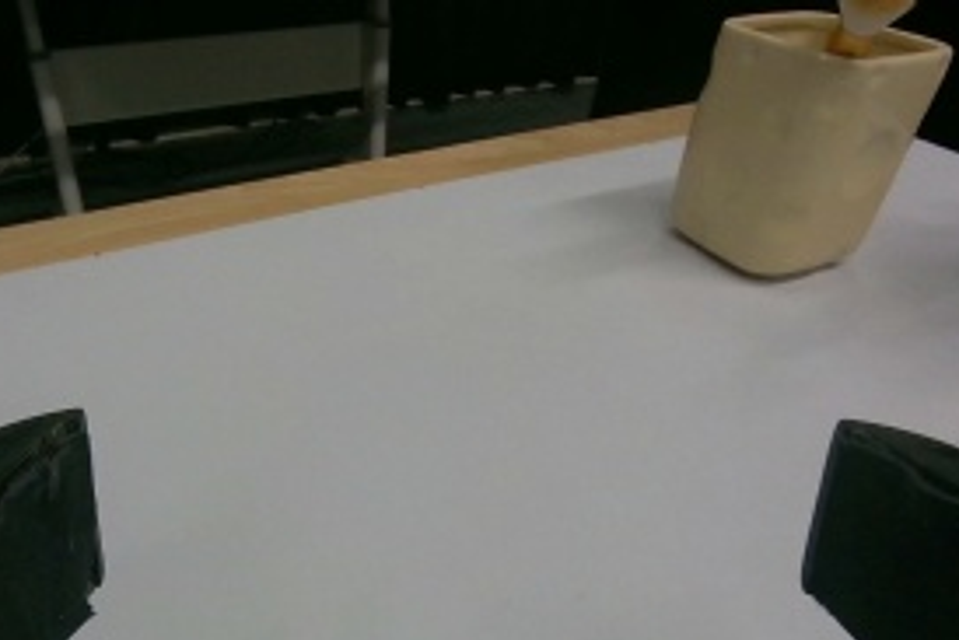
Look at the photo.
the cream square cup at x=806, y=120 distance to camera:
344 mm
the cream square cup at x=806, y=120 real width:
97 mm
